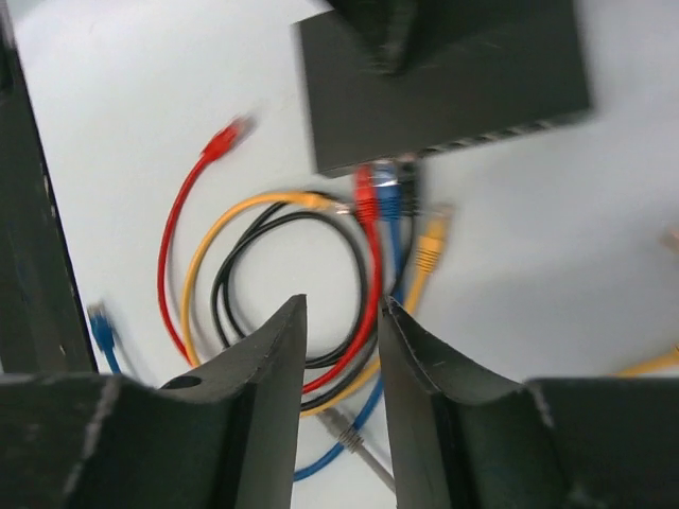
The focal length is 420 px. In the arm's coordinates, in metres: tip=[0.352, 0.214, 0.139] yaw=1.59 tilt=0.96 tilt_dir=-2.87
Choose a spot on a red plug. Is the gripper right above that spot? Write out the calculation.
Red plug: at (364, 191)
Going straight down, the gripper lands at: (408, 288)
Gap right in the image ~ -0.025 m
Gap up in the image ~ 0.062 m
Image right, in the arm's axes = (cos(yaw), sin(yaw)) = (cos(1.59), sin(1.59)) = (-0.019, 1.000)
Image up, in the arm's axes = (-sin(yaw), cos(yaw)) = (-1.000, -0.019)
Move = gap right * image right + gap up * image up = -0.025 * (-0.019, 1.000) + 0.062 * (-1.000, -0.019) = (-0.062, -0.026) m
Goal = tip + move = (0.352, 0.214) + (-0.062, -0.026) = (0.290, 0.188) m
Length of the move = sqrt((-0.062)**2 + (-0.026)**2) = 0.067 m
Lined up (within 0.02 m)? 0.067 >= 0.02, so no
